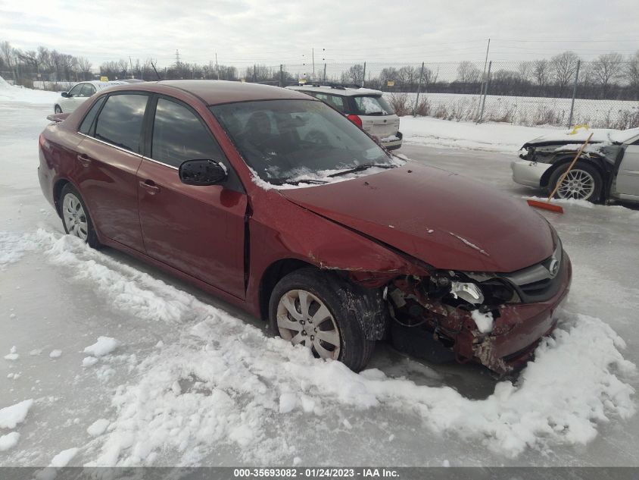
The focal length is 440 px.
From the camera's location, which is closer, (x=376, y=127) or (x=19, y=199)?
(x=19, y=199)

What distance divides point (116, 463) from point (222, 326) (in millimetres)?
1214

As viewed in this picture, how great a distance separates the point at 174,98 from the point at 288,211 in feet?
4.99

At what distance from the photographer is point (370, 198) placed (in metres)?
2.74

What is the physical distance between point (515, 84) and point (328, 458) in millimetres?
26395

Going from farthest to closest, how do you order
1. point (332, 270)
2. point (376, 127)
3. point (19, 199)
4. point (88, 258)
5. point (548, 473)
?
point (376, 127) > point (19, 199) > point (88, 258) > point (332, 270) > point (548, 473)

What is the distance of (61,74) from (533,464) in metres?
61.4

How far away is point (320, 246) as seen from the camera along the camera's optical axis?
97.3 inches

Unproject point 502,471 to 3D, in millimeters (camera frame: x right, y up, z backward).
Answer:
(846, -1068, -2033)

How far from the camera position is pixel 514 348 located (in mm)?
2370

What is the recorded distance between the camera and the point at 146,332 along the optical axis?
120 inches

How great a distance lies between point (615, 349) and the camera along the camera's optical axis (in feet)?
9.43

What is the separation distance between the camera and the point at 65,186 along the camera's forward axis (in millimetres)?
4467

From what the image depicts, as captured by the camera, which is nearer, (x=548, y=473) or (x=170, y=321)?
(x=548, y=473)

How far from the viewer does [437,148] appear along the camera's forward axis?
12974mm

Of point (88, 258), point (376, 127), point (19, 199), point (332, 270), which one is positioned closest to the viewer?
point (332, 270)

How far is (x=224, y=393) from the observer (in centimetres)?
243

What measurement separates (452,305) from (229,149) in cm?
174

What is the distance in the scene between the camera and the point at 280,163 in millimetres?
3018

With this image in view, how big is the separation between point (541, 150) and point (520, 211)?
4596mm

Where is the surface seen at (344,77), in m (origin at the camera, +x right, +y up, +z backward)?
(1.42, 9.35, -25.36)

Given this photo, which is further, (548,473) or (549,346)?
(549,346)

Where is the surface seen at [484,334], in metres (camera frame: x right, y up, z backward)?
(0.86, -0.49, -2.28)
